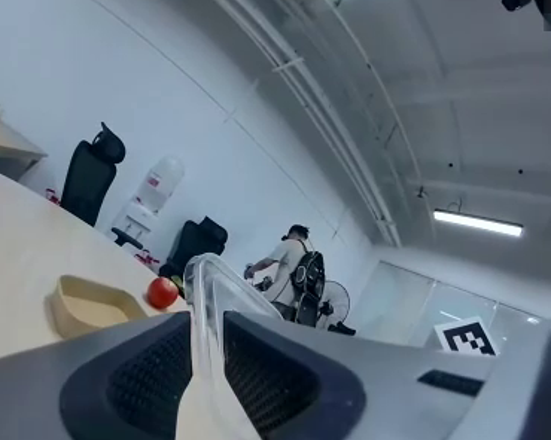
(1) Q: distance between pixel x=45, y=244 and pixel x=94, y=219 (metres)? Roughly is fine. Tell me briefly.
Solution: Around 1.0 m, point to point.
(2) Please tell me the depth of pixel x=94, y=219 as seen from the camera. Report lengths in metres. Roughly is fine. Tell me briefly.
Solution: 1.1 m from the camera.
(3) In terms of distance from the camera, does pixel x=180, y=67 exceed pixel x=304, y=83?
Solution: nope
